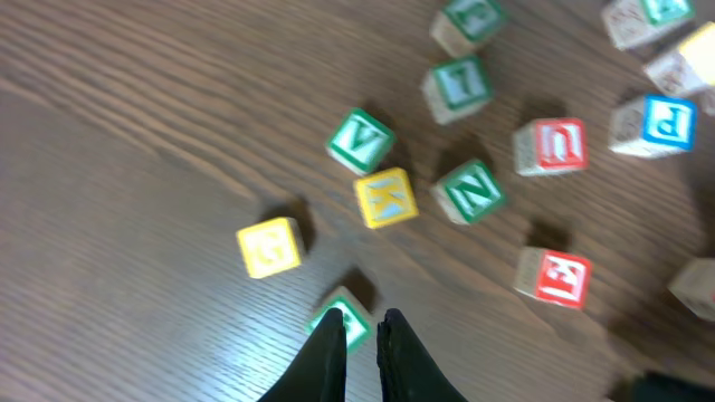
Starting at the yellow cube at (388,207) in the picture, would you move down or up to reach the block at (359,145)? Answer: Up
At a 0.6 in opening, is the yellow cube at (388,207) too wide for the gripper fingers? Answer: Yep
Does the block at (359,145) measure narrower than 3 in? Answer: Yep
